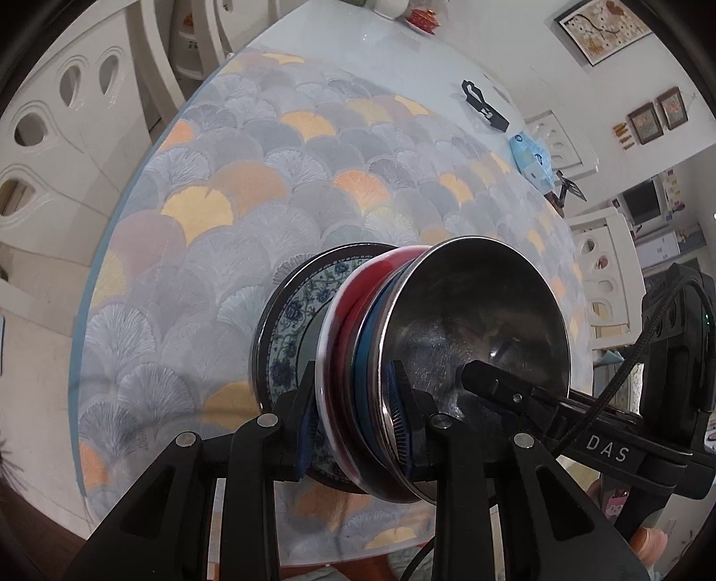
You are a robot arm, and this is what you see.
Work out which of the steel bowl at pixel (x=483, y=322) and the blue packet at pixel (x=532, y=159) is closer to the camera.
steel bowl
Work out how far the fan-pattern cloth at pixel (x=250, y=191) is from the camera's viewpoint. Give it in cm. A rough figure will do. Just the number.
19
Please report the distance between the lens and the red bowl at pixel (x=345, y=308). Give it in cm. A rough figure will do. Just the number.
12
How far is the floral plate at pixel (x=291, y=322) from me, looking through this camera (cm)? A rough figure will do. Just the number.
16
